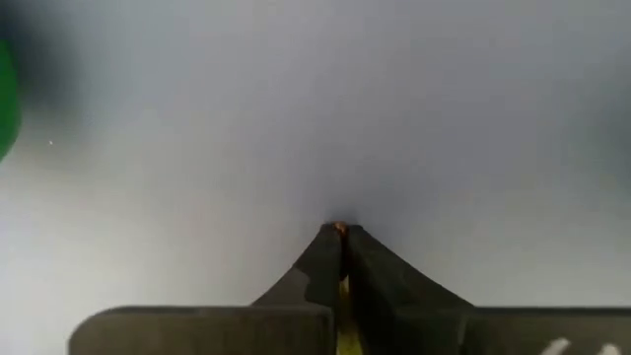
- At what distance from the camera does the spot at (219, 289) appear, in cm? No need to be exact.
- 13cm
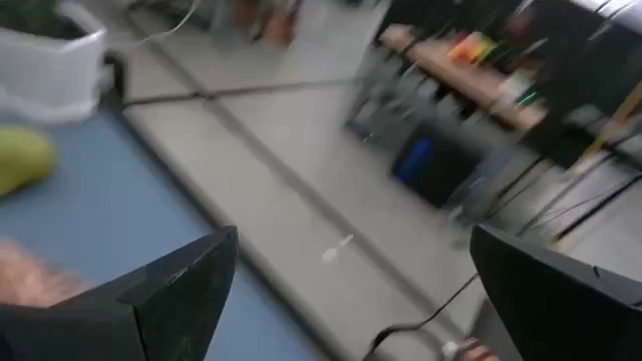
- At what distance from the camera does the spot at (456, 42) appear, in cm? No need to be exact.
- 255cm
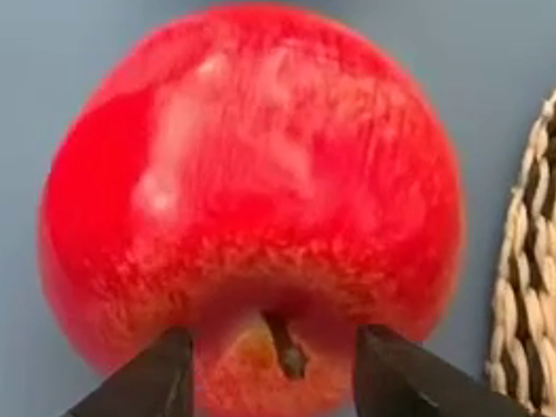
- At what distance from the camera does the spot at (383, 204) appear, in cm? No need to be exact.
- 11cm
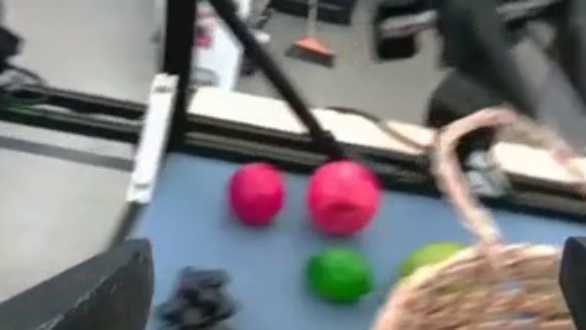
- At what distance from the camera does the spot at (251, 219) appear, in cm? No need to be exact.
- 63cm
